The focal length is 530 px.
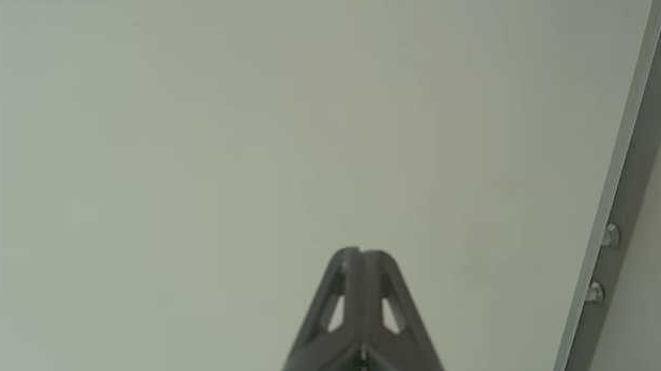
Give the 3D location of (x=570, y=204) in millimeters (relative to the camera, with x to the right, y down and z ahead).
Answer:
(333, 27, 715)

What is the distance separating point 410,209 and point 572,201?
227 mm

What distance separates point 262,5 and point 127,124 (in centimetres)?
21.2

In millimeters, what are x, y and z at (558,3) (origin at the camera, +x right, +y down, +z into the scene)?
(263, -209, 607)

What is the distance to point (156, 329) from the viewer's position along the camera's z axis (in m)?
0.745

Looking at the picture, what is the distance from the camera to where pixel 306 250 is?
0.719 meters

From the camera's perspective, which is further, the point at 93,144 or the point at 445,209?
the point at 445,209

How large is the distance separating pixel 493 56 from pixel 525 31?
0.147 feet

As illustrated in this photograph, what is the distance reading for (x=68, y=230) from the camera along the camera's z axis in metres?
0.673

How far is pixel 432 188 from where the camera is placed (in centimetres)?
69.4

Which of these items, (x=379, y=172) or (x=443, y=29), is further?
(x=379, y=172)

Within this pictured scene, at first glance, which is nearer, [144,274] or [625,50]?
[625,50]

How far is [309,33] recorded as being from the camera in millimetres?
609

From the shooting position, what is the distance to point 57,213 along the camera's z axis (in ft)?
2.177

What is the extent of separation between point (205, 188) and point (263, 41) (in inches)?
7.78

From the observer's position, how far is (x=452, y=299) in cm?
76.8

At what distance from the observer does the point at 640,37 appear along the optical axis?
62.7 centimetres

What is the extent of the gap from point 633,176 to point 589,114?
0.555ft

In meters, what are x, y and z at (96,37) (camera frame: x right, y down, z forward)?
(-0.258, -0.162, 0.592)

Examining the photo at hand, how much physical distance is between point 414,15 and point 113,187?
41.8 cm

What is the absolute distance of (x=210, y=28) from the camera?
1.965 ft
